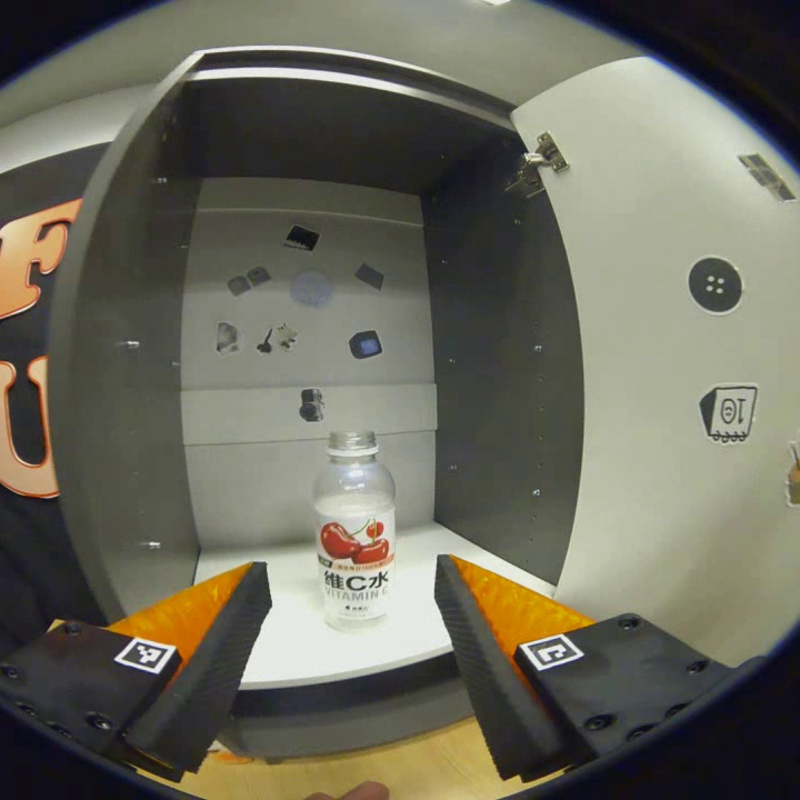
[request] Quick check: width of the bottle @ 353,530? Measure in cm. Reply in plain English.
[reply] Width-wise, the bottle @ 353,530 comes in at 5.8 cm.
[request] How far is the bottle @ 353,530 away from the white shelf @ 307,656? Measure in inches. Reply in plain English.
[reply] The distance separating the bottle @ 353,530 and the white shelf @ 307,656 is roughly 5.4 in.
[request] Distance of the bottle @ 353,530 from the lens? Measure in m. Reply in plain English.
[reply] The estimated depth of the bottle @ 353,530 from the camera is 0.239 m.
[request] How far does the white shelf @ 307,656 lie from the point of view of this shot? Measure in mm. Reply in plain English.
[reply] The depth of the white shelf @ 307,656 is 220 mm.
